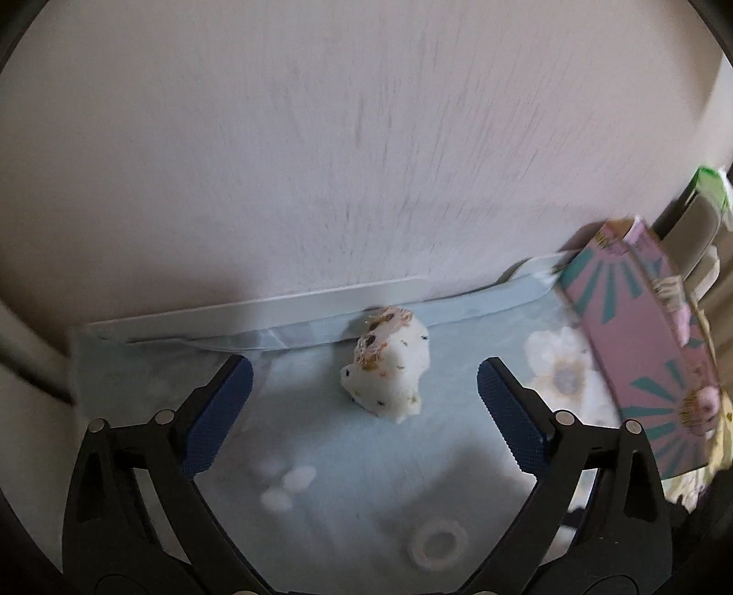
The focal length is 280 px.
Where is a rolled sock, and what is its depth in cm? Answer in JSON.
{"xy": [387, 363], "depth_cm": 16.0}
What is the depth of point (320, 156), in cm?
11.0
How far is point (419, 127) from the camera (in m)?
0.110
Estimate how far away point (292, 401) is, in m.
0.174
